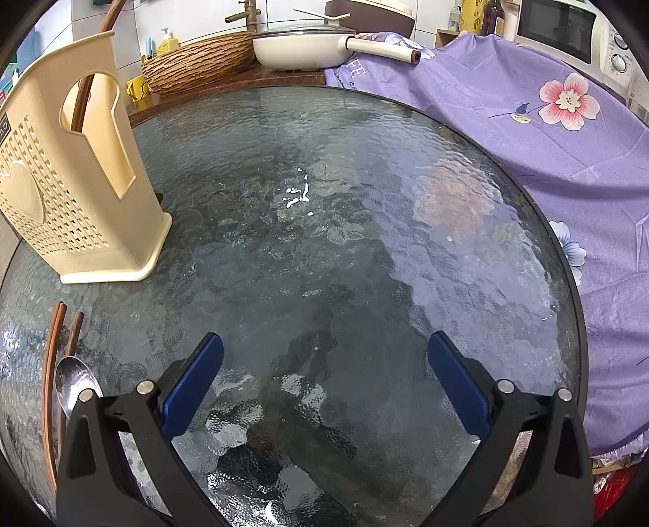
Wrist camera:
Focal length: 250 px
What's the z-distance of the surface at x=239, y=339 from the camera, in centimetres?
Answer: 11.9 cm.
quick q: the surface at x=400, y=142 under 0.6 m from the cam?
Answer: Yep.
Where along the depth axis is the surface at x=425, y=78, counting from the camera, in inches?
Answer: 15.9 in.
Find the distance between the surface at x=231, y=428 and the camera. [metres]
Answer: 0.092 m.
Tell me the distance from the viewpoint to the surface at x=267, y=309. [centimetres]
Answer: 13.0 cm.
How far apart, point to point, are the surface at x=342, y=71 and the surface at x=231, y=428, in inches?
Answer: 27.3 in.
